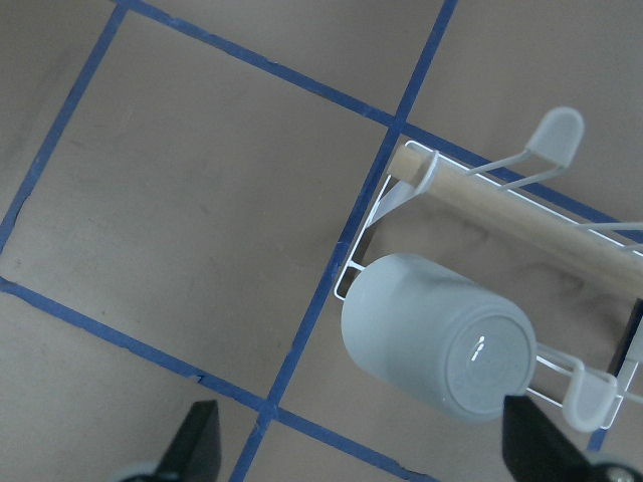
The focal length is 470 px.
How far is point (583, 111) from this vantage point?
1.224 ft

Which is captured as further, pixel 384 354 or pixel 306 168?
pixel 306 168

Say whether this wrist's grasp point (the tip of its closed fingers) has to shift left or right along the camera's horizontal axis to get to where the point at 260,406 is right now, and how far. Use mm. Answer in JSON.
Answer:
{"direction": "left", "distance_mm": 59}

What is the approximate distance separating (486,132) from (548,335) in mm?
165

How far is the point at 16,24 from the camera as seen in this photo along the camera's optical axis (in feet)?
1.204

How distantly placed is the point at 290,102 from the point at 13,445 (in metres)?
0.332

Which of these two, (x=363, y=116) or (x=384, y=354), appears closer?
(x=384, y=354)

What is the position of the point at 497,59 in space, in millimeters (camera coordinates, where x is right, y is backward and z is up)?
(140, -374, 146)

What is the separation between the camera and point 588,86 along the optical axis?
0.375 metres

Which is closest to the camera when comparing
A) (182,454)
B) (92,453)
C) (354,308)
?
(182,454)

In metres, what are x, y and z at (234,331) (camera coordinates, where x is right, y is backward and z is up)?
(-0.067, -0.354, -0.069)

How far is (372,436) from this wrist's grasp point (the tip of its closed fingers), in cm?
21.2

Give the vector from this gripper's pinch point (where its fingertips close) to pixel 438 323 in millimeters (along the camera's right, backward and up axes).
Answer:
(38, -44, 21)

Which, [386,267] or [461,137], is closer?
[386,267]

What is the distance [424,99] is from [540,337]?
0.206 metres

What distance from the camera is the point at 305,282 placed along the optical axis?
1.174 ft

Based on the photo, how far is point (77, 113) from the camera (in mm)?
363

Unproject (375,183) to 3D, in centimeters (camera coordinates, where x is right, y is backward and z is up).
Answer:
(4.0, -36.4, 4.5)

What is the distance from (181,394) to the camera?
0.350 m

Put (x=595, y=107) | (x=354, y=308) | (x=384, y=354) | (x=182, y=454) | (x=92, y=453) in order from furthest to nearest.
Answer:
(x=595, y=107) → (x=92, y=453) → (x=354, y=308) → (x=384, y=354) → (x=182, y=454)

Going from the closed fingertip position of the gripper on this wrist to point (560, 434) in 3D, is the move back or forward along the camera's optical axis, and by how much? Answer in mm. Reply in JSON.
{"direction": "back", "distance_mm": 40}

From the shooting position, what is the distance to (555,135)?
0.680 ft

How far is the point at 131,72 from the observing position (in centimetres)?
36.6

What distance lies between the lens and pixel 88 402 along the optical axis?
34.8cm

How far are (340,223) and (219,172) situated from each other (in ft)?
0.333

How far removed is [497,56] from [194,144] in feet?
0.824

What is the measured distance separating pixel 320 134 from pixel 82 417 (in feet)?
0.917
